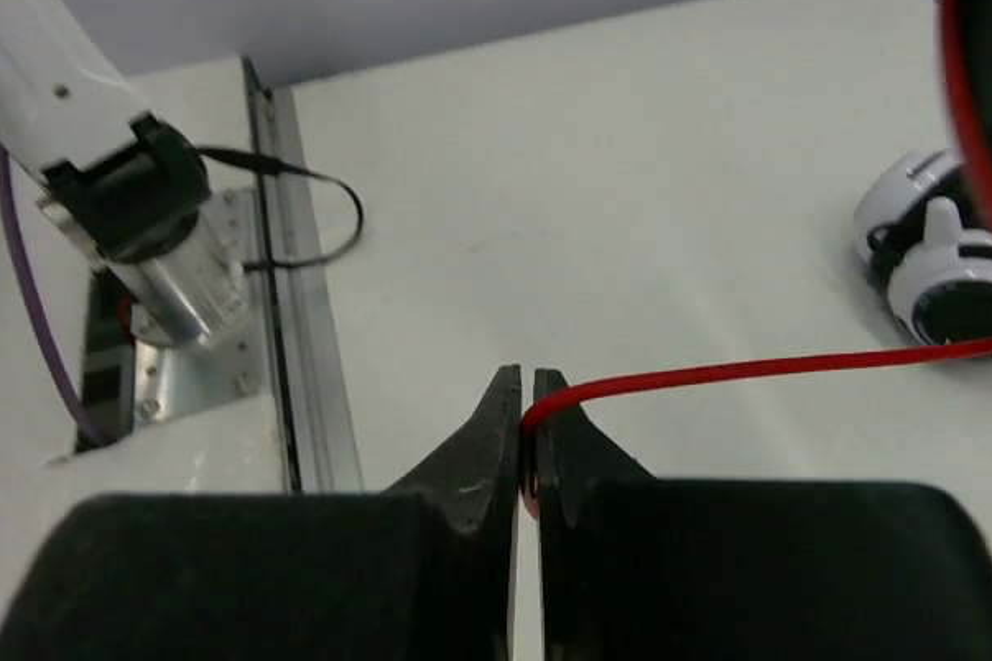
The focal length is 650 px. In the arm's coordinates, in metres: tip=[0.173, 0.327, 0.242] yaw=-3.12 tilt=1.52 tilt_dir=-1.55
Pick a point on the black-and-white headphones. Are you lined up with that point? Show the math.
Black-and-white headphones: pixel (946, 275)
Going straight down, the gripper lands at: (542, 610)
Offset right in the picture ≈ 0.249 m
Offset up in the picture ≈ 0.162 m
Picture right, in the arm's axes = (cos(yaw), sin(yaw)) = (cos(-3.12), sin(-3.12)) = (-1.000, -0.022)
Picture up, in the arm's axes = (-sin(yaw), cos(yaw)) = (0.022, -1.000)
Move = offset right * picture right + offset up * picture up = 0.249 * (-1.000, -0.022) + 0.162 * (0.022, -1.000) = (-0.245, -0.167) m
Goal = tip + move = (0.173, 0.327) + (-0.245, -0.167) = (-0.072, 0.160) m
Length of the move = sqrt((-0.245)^2 + (-0.167)^2) = 0.297 m
Lined up (within 0.02 m)? 0.297 >= 0.02, so no
